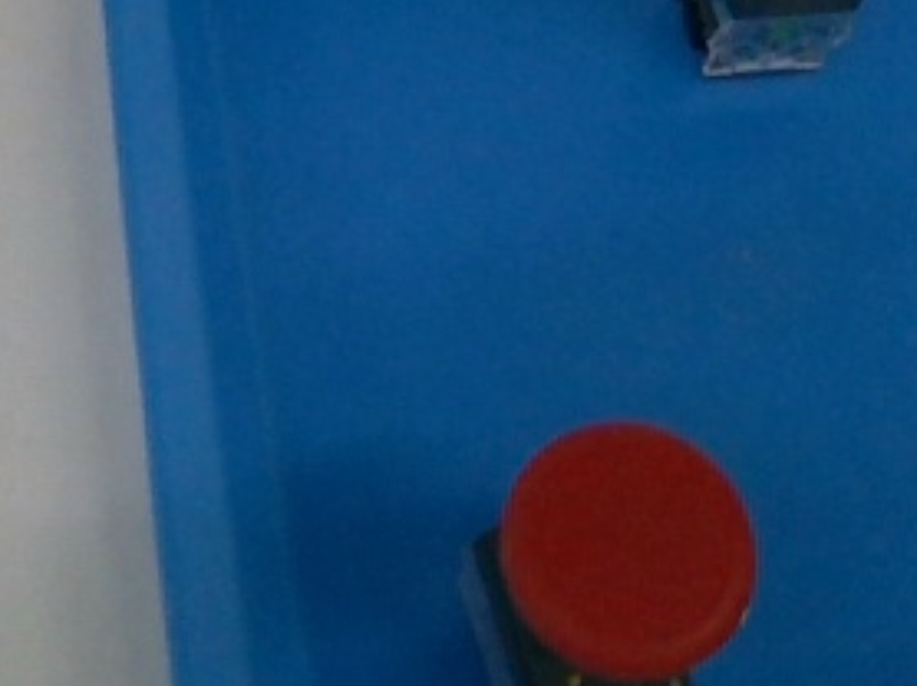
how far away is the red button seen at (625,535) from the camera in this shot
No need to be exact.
19cm

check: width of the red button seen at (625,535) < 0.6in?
No

